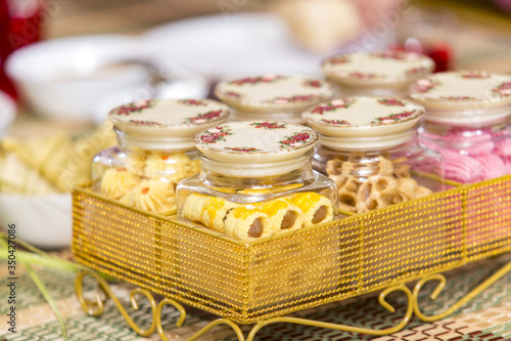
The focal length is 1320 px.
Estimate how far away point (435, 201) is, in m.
0.839
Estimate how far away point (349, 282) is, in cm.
80.9
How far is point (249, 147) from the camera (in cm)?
77.5
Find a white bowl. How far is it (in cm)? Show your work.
Location: (76, 73)
Edge pixels: (14, 83), (145, 56)
Size in the image = sqrt((145 - 14)^2 + (83 - 56)^2) = 134 px
Actual size ≈ 13.2 cm
Distance from the camera = focal length * actual size / size in the image = 1320 * 13.2 / 134 = 130.0 cm
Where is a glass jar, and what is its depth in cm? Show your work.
Location: (257, 180)
Edge pixels: (179, 184), (330, 180)
Size in the image = sqrt((330 - 179)^2 + (184 - 180)^2) = 151 px
Actual size ≈ 8.9 cm
Distance from the camera = focal length * actual size / size in the image = 1320 * 8.9 / 151 = 77.8 cm
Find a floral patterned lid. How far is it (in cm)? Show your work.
Location: (256, 141)
Edge pixels: (194, 142), (317, 139)
Size in the image = sqrt((317 - 194)^2 + (142 - 139)^2) = 123 px
Actual size ≈ 7.3 cm
Distance from the camera = focal length * actual size / size in the image = 1320 * 7.3 / 123 = 78.3 cm
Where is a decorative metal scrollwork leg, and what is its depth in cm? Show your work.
Location: (109, 294)
Edge pixels: (75, 284), (155, 321)
Size in the image = sqrt((155 - 75)^2 + (321 - 284)^2) = 88 px
Actual size ≈ 5.9 cm
Distance from the camera = focal length * actual size / size in the image = 1320 * 5.9 / 88 = 88.5 cm
